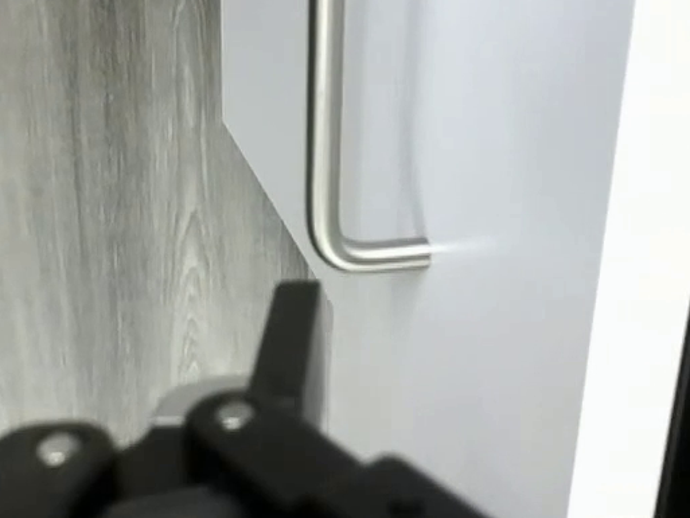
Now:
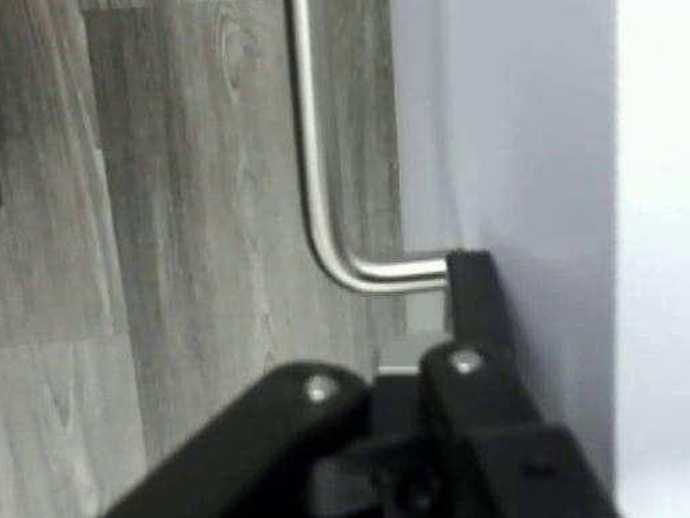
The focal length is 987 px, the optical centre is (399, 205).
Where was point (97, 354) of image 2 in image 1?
out of view
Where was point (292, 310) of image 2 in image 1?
out of view
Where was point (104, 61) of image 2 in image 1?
out of view
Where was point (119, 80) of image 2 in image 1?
out of view
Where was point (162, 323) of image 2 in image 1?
out of view
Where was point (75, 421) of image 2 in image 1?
out of view
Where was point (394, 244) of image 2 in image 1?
[110, 177]
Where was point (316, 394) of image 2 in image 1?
on the gripper
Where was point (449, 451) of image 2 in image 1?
on the gripper
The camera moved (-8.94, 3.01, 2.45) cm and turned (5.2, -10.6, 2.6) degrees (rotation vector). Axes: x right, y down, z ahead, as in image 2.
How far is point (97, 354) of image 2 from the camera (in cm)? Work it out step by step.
Match in image 1: out of view, so can't triangulate
Estimated depth ≈ 88.4 cm
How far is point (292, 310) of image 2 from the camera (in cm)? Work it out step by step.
Match in image 1: out of view, so can't triangulate
Estimated depth ≈ 91.3 cm
